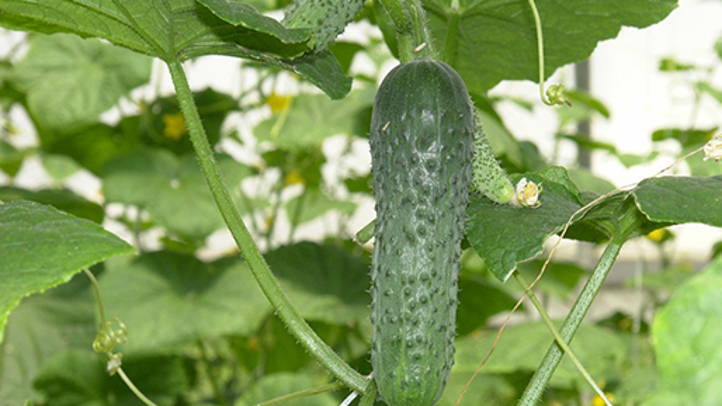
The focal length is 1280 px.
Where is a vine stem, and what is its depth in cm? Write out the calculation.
Position in the image: (252, 246)
Edges: (167, 63), (358, 392)
Size in pixels = sqrt((358 - 167)^2 + (392 - 63)^2) = 380 px
Real size ≈ 13.8 cm
Distance from the camera = focal length * real size / size in pixels = 1280 * 13.8 / 380 = 46.5 cm
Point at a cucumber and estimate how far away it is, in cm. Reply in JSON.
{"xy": [419, 228], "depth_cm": 43.4}
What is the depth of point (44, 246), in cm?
40.6
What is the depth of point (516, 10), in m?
0.546
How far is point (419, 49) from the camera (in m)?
0.465
